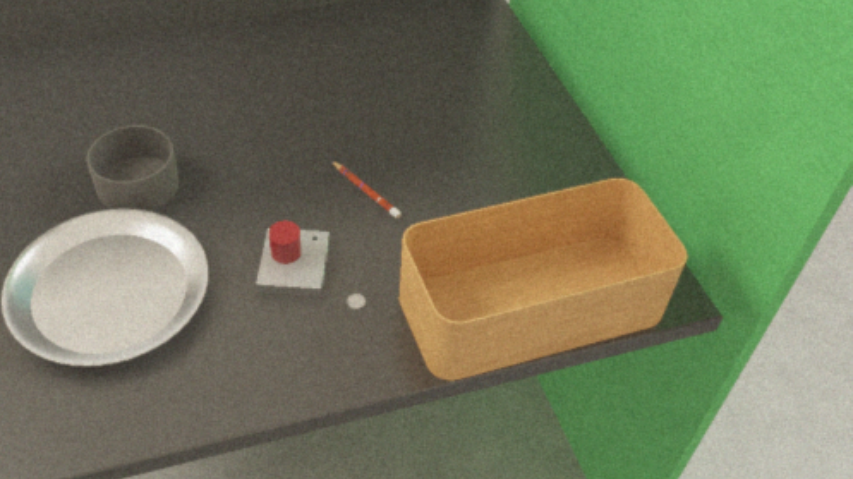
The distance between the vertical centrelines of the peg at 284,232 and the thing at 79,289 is 0.211 m.
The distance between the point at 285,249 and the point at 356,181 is 0.174 m.
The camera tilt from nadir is 42 deg.
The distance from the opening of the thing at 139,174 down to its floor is 0.052 m.
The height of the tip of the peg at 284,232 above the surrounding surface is 0.036 m.
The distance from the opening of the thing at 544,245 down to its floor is 0.102 m.
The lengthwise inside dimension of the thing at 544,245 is 0.286 m.
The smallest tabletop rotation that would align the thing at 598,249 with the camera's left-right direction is 20 deg.
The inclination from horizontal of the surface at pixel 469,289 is 0 deg.
